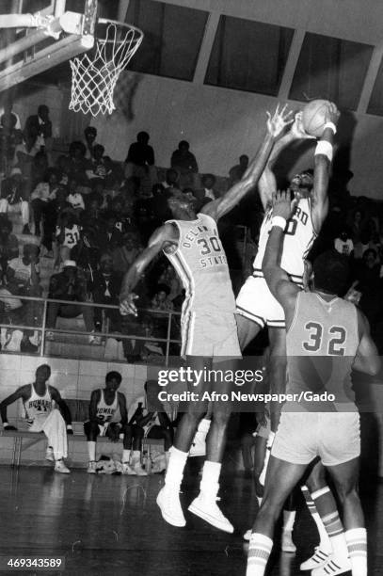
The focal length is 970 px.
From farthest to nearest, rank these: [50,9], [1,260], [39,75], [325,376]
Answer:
[39,75] > [1,260] > [50,9] > [325,376]

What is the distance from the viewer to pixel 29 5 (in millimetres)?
11406

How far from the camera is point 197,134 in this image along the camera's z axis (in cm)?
1803

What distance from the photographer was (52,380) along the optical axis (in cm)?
1362

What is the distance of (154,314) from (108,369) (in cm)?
111

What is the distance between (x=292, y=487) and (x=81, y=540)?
1.94m

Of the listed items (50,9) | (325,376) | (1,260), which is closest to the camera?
(325,376)

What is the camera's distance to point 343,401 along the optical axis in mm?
5773

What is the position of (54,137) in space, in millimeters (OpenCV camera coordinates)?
(-2303, -2516, 16234)

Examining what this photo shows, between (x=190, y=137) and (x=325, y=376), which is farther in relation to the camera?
(x=190, y=137)

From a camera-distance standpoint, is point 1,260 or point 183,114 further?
point 183,114

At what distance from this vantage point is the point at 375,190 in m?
19.0

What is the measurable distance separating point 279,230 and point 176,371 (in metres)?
6.98

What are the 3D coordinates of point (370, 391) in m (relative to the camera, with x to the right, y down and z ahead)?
(2.58, 1.49, 13.97)

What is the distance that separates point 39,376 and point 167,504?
554 centimetres

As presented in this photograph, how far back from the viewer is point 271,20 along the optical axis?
17.8 metres

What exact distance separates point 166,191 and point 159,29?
335 cm

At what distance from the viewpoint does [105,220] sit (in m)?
14.9

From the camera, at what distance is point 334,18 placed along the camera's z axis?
1811 centimetres

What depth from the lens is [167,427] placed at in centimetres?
1303

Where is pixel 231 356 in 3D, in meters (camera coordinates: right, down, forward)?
(0.31, 0.54, 7.61)

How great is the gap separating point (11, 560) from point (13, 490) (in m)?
4.02

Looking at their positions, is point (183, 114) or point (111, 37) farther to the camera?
point (183, 114)
